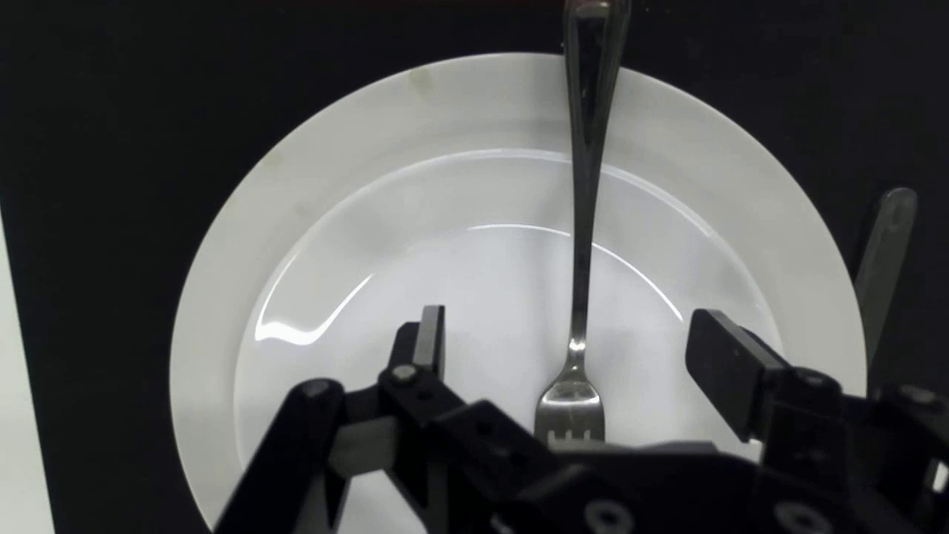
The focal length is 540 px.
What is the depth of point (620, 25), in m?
0.16
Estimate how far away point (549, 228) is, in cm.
19.0
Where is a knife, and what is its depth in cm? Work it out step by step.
Pixel: (886, 259)
Endpoints: (857, 268), (897, 280)
Span in the image = sqrt((897 - 857)^2 + (280 - 268)^2) = 42 px
Real span: about 1.6 cm
Distance from the camera = focal length * real span / span in the image = 540 * 1.6 / 42 = 20.6 cm
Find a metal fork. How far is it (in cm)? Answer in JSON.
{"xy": [582, 245], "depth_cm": 18.2}
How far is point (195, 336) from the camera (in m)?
0.20
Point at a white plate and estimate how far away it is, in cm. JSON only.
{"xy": [355, 140], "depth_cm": 18.1}
